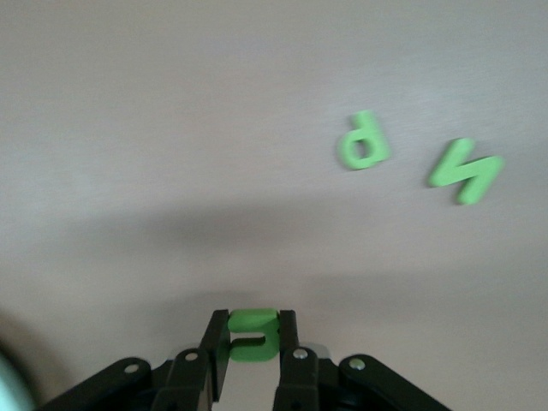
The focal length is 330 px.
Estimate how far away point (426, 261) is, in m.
0.20
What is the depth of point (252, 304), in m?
0.22
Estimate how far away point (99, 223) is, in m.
0.22
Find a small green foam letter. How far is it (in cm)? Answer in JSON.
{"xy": [368, 134], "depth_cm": 19.5}
